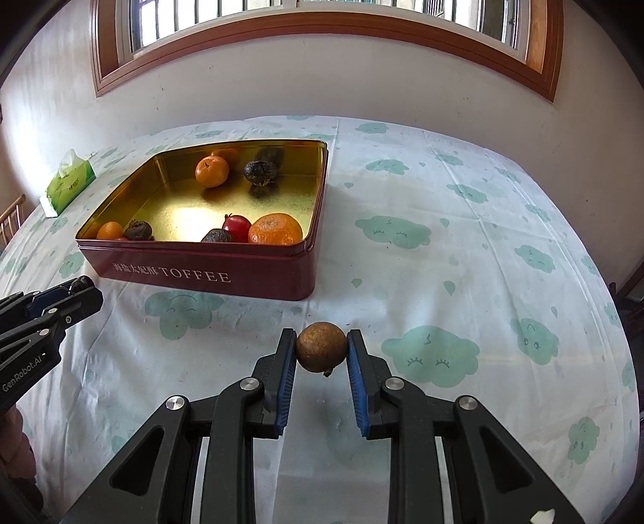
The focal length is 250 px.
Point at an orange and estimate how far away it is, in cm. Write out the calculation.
Pixel: (276, 228)
Edge pixels: (249, 229), (301, 229)
Size in pixels = 301 - 249 = 52 px
True size: about 3.9 cm
Depth = focal length * true size / size in pixels = 250 * 3.9 / 52 = 18.8 cm
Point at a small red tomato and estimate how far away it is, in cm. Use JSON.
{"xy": [236, 224], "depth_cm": 18.8}
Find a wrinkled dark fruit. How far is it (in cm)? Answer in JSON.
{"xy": [139, 230], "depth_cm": 19.4}
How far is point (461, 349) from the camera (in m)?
0.147
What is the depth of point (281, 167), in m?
0.276
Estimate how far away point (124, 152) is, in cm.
43.6
